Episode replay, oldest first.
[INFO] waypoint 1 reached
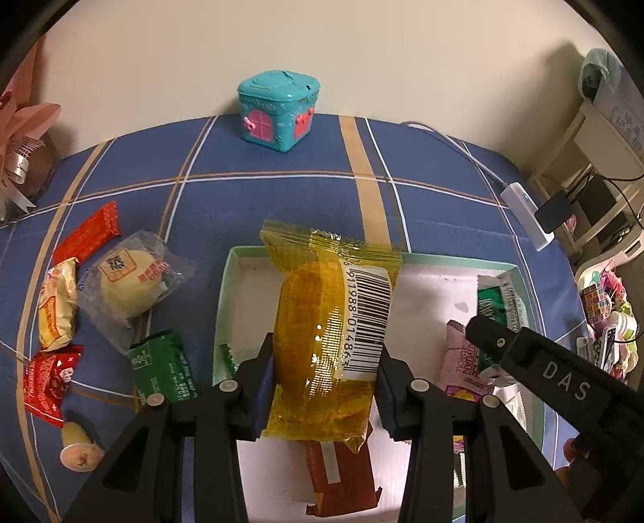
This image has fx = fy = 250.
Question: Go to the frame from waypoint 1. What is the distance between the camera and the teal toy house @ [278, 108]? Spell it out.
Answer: Two hundred eleven millimetres.

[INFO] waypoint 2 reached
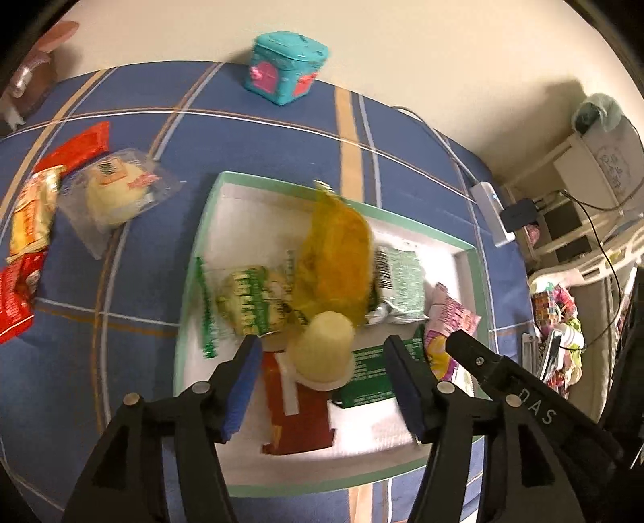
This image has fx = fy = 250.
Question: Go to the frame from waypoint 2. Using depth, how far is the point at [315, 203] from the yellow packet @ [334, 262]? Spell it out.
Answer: Sixty-seven millimetres.

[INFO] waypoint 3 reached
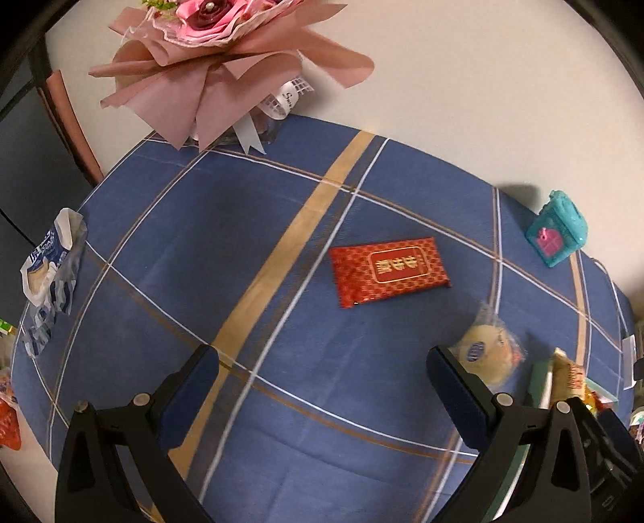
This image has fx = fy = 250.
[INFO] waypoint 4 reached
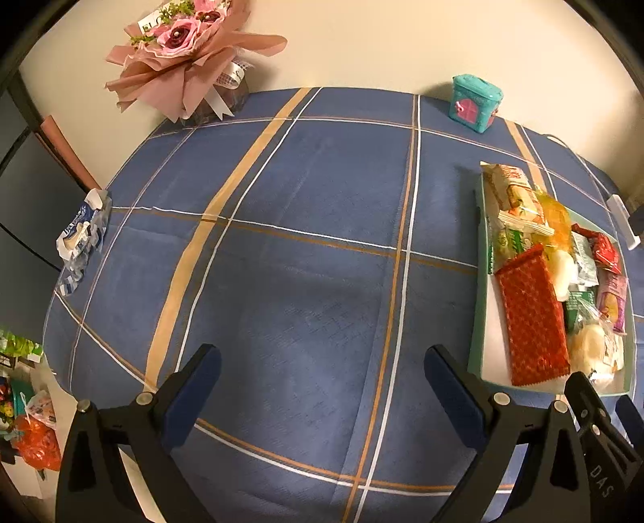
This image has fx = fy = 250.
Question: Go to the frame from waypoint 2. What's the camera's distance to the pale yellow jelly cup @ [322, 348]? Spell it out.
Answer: One hundred thirty-eight millimetres.

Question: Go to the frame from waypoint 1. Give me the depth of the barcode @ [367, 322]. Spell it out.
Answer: Ninety-six millimetres.

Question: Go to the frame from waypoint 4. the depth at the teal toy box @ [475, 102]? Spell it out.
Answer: Two hundred fifty-nine millimetres.

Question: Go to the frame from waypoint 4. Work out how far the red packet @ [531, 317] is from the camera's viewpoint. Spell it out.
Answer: One hundred fifty-three millimetres.

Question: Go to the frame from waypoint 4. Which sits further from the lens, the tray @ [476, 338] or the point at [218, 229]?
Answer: The point at [218, 229].

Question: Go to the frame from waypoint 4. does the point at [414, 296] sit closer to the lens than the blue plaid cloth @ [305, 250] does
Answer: Yes.

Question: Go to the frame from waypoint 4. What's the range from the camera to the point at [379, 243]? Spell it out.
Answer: Two hundred sixteen millimetres.

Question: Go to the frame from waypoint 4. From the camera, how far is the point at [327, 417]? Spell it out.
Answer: One hundred fifty-three millimetres.

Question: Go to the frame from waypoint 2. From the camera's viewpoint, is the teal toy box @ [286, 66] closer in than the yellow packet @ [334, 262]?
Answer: No.

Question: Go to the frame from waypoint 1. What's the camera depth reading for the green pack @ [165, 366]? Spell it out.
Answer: One hundred thirty-five millimetres.

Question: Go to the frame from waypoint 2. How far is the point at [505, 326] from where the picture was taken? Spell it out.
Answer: Two hundred ninety-five millimetres.

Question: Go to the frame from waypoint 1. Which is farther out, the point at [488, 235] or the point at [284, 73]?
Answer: The point at [488, 235].

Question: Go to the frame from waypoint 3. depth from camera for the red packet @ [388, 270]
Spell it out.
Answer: Two hundred twenty-four millimetres.

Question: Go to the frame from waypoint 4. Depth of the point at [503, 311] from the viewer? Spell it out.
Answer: One hundred eighty millimetres.

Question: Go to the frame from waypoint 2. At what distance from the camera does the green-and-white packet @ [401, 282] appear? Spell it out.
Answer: One hundred ninety-eight millimetres.

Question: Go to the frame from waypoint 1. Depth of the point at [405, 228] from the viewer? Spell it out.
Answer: Two hundred thirty-nine millimetres.

